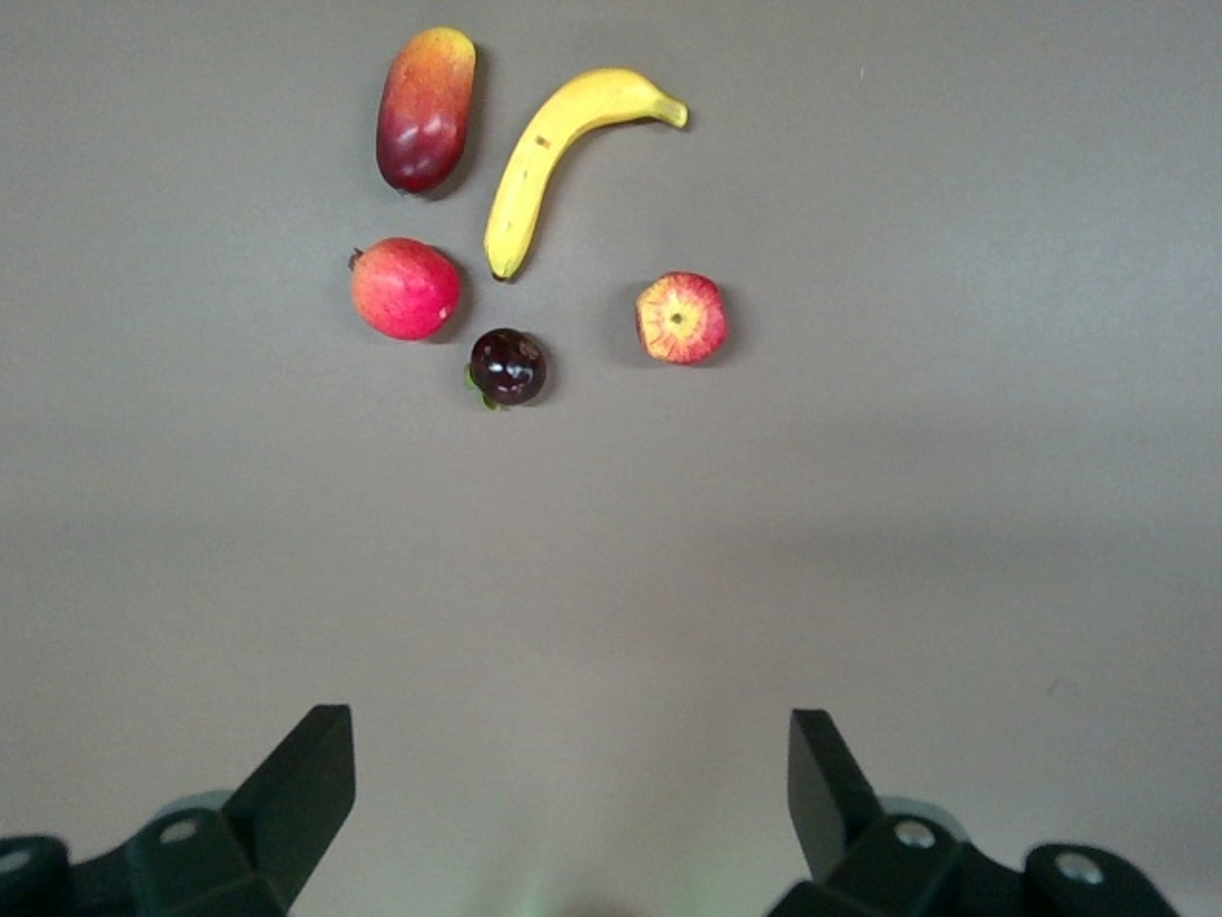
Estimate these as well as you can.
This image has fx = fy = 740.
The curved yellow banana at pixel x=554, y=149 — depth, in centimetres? ~55.2 centimetres
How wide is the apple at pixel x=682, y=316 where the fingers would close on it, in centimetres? ~6.5 centimetres
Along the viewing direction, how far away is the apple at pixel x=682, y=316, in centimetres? ~53.9 centimetres
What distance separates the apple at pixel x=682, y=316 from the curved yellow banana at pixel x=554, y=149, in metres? ~0.159 metres
